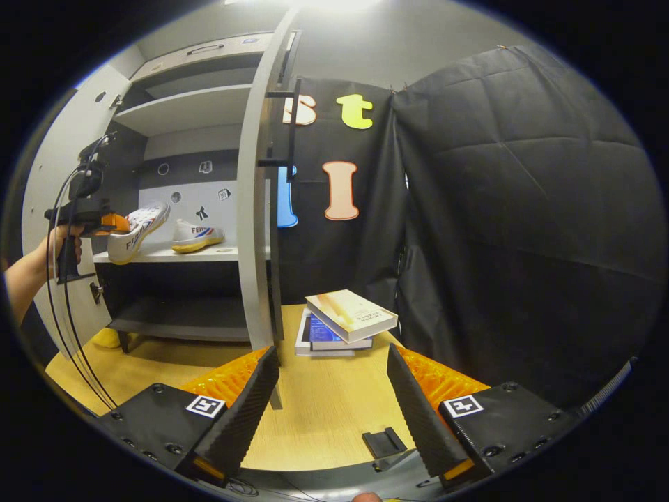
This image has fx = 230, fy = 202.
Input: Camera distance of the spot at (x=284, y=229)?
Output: 95.4cm.
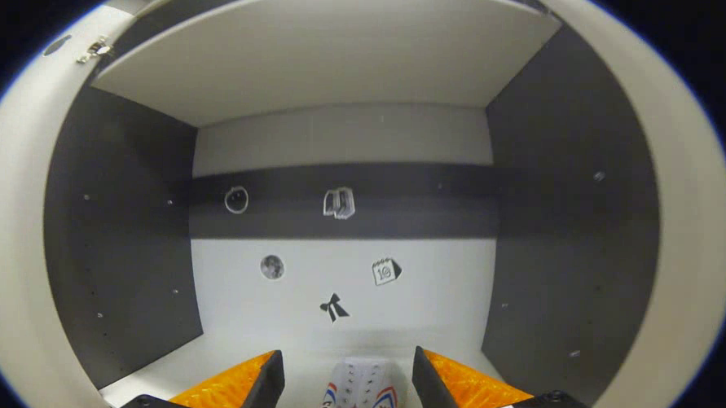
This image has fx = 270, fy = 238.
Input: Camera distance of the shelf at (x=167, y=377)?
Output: 19.6cm.
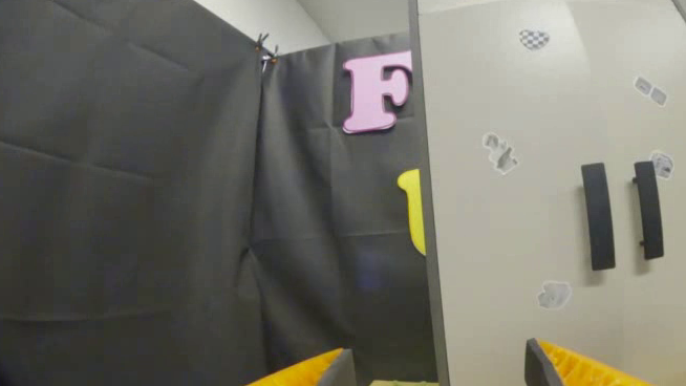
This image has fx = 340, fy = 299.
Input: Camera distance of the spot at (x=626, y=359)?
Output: 29.2cm.
